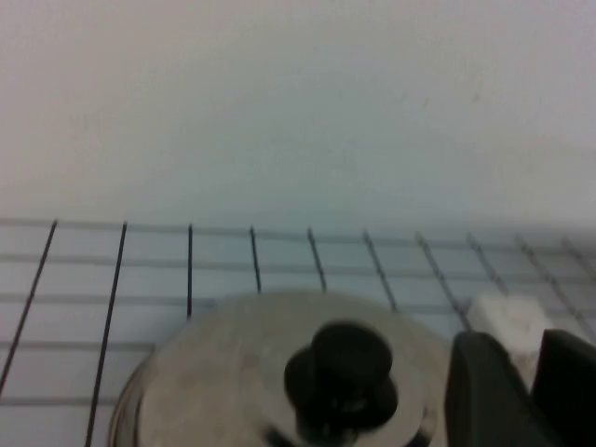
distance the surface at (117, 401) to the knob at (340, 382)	14 centimeters
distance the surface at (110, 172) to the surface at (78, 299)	11 centimeters
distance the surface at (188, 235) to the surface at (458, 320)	24 centimeters
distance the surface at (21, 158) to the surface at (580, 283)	50 centimeters
